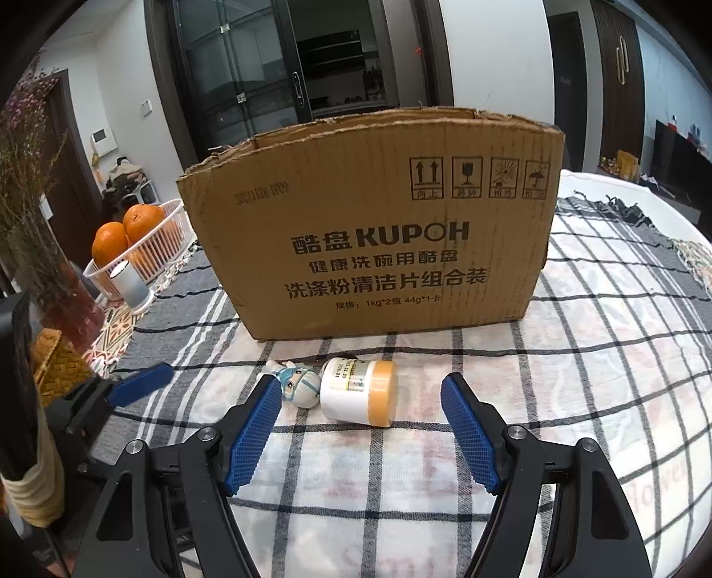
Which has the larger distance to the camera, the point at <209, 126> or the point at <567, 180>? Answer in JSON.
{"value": "point at <209, 126>"}
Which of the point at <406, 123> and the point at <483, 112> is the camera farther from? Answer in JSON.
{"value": "point at <483, 112>"}
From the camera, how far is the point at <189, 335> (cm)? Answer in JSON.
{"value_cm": 25.1}
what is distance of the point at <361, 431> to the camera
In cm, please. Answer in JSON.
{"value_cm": 16.1}
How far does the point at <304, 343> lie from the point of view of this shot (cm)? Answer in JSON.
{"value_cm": 22.1}
